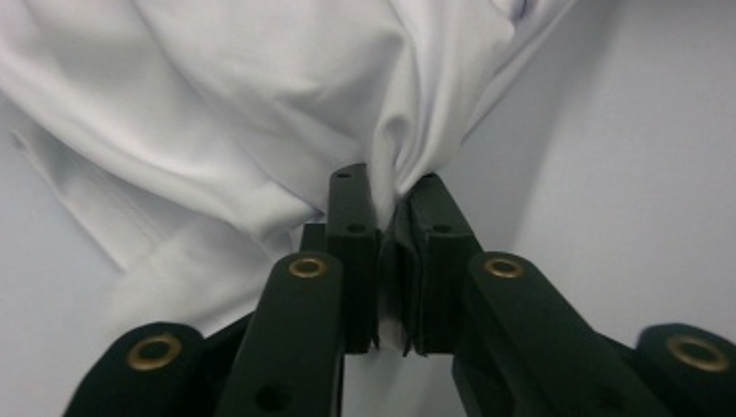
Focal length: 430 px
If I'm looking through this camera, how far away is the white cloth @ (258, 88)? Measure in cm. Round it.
10

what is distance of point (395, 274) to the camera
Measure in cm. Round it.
10

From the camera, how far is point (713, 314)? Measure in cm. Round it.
11

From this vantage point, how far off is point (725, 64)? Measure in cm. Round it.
15

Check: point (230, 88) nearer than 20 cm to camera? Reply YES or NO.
YES

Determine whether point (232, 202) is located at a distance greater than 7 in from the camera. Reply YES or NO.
NO

